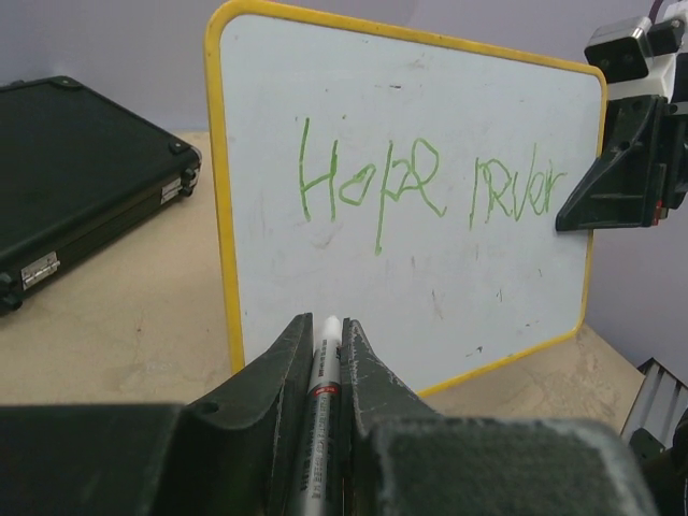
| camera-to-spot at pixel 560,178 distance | 30.6 cm. |
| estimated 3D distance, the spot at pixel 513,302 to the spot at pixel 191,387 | 27.2 cm. |
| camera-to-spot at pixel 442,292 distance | 26.3 cm. |
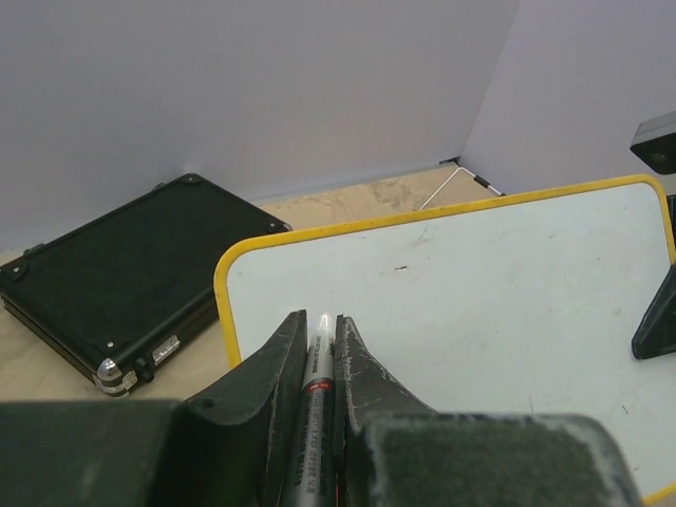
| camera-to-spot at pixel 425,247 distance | 22.0 cm. |
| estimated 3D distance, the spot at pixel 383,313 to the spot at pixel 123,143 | 49.9 cm. |
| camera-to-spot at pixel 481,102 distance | 87.2 cm. |
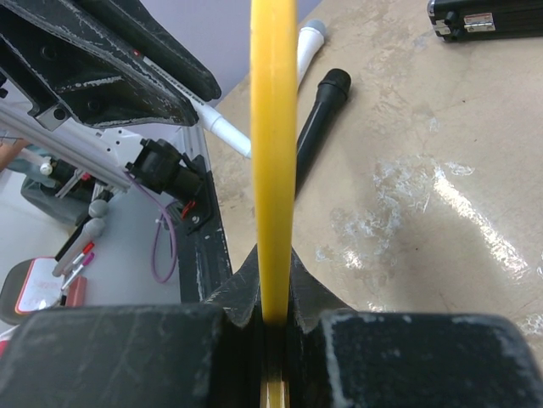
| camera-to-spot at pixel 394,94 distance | 46.5 cm. |
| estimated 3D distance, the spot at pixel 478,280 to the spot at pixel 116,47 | 32.2 cm. |
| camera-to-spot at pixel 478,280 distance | 29.7 cm. |
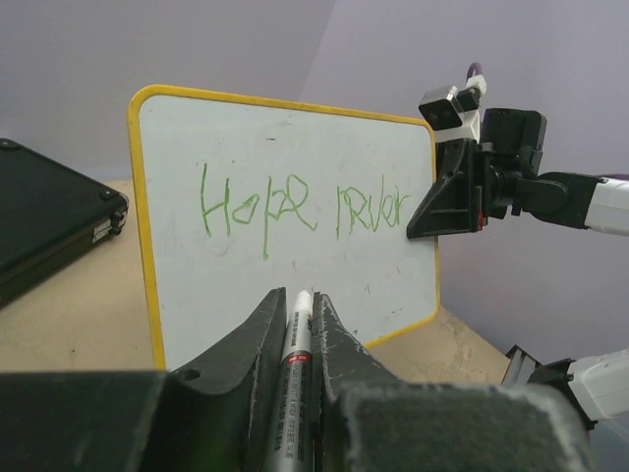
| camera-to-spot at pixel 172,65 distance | 67.2 cm. |
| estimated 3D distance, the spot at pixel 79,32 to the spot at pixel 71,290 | 36.7 cm. |
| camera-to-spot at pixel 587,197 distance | 40.5 cm. |
